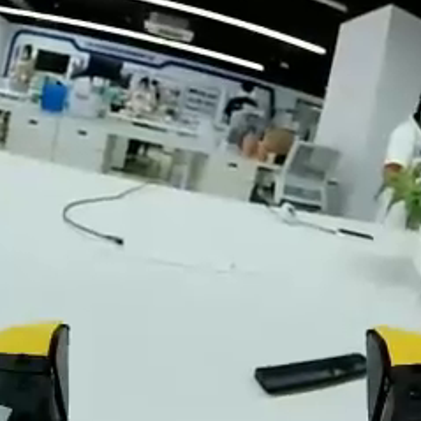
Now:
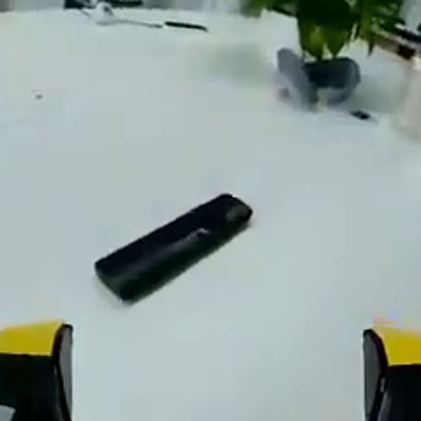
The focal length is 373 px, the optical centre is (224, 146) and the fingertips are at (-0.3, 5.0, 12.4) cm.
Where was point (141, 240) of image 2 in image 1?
[292, 364]
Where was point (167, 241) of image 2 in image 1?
[309, 369]
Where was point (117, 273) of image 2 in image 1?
[269, 378]
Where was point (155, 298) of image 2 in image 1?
[294, 399]
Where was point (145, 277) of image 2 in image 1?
[288, 385]
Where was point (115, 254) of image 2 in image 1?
[272, 367]
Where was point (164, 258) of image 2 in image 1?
[305, 379]
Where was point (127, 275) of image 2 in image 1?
[276, 382]
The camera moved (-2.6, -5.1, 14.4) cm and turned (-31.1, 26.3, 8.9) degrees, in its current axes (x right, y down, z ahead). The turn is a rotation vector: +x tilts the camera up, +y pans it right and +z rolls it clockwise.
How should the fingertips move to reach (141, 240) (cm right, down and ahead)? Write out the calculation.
Same point in image 1: (292, 364)
Lens distortion: too large to triangulate
Depth by eye ~ 27.8 cm
Right of the camera ~ -6.4 cm
Down from the camera ~ 7.3 cm
Offset = (right, down, depth) - fingertips = (-6.4, 7.3, 27.8) - (-0.3, 5.0, 12.4) = (-6.1, 2.3, 15.4) cm
Would the fingertips close on that exact spot? no
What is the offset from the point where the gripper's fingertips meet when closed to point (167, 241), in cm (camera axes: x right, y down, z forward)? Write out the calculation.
Same point in image 1: (309, 369)
Lens distortion: too large to triangulate
Depth by eye ~ 28.4 cm
Right of the camera ~ -4.5 cm
Down from the camera ~ 7.5 cm
Offset = (right, down, depth) - fingertips = (-4.5, 7.5, 28.4) - (-0.3, 5.0, 12.4) = (-4.2, 2.5, 16.0) cm
Would the fingertips close on that exact spot? no
